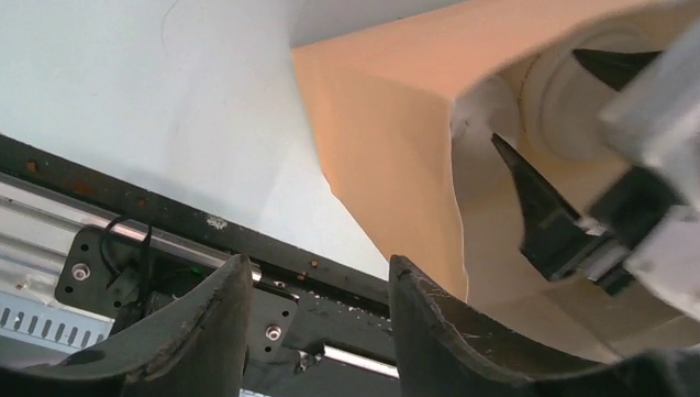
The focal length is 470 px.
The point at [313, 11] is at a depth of 38.2 cm.
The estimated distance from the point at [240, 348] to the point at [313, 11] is 31.9 cm.
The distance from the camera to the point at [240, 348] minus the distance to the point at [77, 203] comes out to -25.2 cm.
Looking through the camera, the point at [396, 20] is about 40.0 cm away.
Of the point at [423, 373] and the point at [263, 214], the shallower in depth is the point at [423, 373].
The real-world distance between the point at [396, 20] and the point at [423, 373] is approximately 35.5 cm.
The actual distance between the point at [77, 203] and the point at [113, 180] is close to 3.5 cm.
